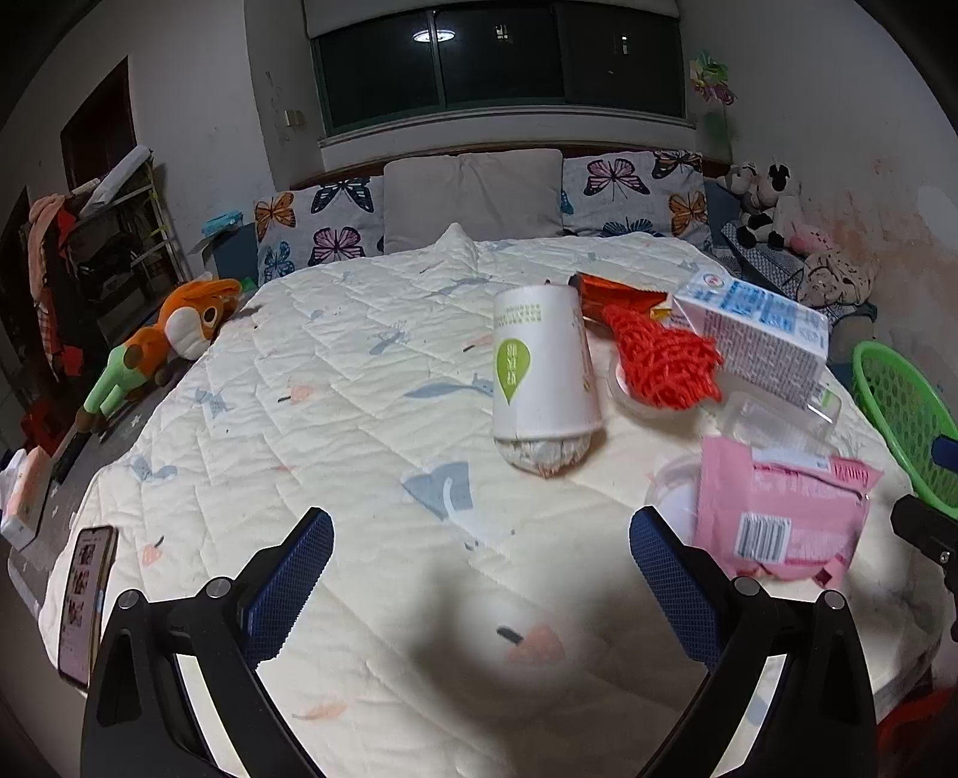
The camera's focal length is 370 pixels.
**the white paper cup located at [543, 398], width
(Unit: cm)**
~5.6 cm.

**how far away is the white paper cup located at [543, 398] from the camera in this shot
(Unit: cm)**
~19.1 cm.

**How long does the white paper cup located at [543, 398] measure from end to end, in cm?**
~8.3 cm.

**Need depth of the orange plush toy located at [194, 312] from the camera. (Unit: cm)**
~39.3 cm.

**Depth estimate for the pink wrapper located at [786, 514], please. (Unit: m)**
~0.130 m.

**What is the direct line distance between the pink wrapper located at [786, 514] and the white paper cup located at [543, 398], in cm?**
~14.6 cm.

